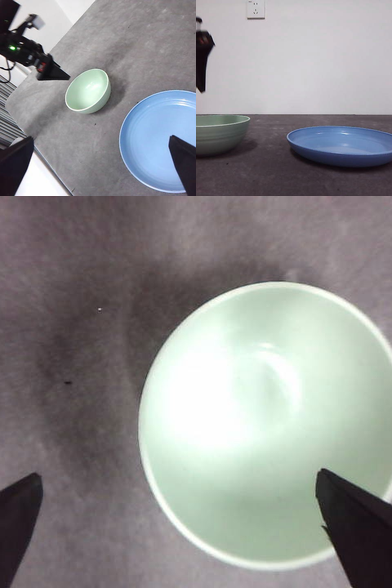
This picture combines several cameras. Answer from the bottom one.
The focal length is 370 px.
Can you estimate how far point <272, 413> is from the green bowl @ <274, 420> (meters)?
0.005 m

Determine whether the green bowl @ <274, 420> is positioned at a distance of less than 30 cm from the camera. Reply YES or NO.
YES

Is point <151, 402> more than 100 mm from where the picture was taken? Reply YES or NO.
YES

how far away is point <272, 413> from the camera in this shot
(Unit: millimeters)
236 mm

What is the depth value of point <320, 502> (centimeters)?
11.9 cm

